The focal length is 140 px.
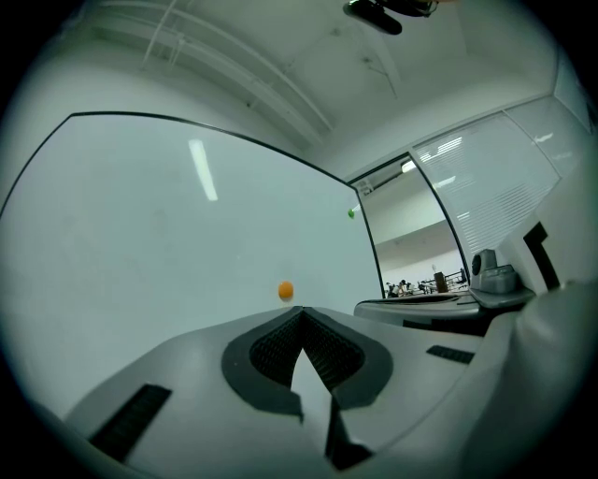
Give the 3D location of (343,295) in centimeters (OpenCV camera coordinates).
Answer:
(10.5, 13.9, 32.3)

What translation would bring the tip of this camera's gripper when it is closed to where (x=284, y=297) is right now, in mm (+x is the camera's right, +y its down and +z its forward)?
(-37, 56, 135)

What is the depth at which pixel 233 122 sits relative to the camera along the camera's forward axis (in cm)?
111.8

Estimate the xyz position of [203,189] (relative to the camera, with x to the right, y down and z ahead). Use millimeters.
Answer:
(-188, -94, 234)

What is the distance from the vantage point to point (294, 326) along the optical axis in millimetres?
92

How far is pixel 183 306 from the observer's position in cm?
15.6

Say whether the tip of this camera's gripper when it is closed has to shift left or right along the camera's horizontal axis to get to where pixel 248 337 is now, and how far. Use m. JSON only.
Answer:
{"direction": "left", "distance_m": 0.035}

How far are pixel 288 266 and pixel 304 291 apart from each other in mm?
60

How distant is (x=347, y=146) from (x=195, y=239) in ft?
6.331

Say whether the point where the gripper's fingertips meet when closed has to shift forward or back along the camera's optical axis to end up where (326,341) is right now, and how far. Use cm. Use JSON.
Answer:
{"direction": "back", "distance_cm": 3.5}

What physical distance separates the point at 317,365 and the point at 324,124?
249.9cm

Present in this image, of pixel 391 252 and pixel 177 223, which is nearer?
pixel 177 223

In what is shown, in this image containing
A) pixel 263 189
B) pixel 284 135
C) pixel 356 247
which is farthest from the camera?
pixel 284 135

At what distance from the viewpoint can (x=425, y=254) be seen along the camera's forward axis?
2.440 meters

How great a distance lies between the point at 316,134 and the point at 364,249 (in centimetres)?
206.8

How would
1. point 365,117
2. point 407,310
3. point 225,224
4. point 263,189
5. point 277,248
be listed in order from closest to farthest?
point 407,310 → point 225,224 → point 277,248 → point 263,189 → point 365,117

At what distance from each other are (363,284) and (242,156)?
479 mm

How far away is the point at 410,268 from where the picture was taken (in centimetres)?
260.9

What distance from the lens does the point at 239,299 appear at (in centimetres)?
20.4

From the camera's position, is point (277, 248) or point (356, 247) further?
point (356, 247)

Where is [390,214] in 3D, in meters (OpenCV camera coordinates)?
(1.922, -0.503, 2.714)

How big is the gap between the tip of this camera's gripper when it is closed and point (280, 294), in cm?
15.0

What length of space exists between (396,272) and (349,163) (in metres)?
2.672

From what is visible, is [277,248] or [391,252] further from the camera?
[391,252]

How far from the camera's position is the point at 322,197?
0.428 meters

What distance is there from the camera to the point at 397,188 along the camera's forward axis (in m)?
2.669

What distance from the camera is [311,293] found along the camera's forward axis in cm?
27.9
